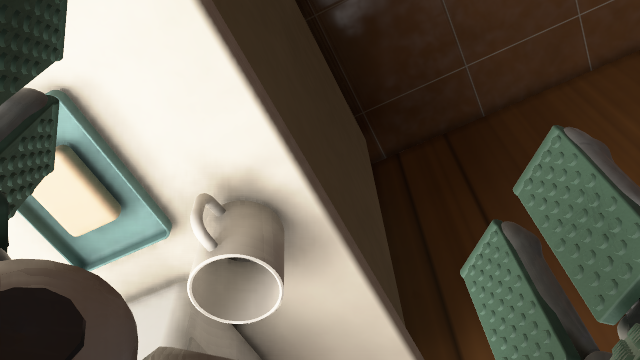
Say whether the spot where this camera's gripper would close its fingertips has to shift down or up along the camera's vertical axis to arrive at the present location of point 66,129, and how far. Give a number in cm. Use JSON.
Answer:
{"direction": "up", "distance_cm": 3.9}

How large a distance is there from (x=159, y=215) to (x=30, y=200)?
13.2cm

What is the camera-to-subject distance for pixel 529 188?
13.0cm

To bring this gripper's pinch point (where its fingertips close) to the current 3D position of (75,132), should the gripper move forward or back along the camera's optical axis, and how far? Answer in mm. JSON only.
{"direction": "forward", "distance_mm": 365}

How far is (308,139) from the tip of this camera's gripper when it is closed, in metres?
0.632

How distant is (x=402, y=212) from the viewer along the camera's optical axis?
4.271 feet

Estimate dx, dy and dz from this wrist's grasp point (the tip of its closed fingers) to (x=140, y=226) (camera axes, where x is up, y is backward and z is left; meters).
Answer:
(-0.058, -0.426, 0.186)

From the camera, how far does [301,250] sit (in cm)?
58.3

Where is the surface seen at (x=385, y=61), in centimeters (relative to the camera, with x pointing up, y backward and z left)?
(31.2, -137.9, -17.3)

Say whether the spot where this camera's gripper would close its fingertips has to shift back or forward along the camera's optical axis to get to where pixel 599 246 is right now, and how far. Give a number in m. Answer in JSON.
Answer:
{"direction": "back", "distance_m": 0.026}

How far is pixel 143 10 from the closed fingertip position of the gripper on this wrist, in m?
0.365

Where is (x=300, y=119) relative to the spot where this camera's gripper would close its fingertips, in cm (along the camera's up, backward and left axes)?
(8.0, -63.4, 2.4)

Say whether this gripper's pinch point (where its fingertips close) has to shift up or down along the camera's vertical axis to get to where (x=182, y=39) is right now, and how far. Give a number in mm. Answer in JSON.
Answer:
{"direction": "up", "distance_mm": 113}

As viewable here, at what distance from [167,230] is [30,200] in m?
0.141

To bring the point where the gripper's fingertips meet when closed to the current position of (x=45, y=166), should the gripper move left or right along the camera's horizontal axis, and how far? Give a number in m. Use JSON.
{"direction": "left", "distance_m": 0.060}

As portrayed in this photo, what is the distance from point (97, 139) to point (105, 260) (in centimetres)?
14.9

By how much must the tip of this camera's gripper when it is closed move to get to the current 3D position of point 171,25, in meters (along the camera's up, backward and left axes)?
(0.123, -0.316, 0.121)

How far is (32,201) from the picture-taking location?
0.534m

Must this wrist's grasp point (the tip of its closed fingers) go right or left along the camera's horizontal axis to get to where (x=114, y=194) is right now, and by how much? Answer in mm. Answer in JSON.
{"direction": "left", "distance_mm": 204}

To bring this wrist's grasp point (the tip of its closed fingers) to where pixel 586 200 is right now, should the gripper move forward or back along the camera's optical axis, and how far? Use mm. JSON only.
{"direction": "back", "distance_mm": 19}
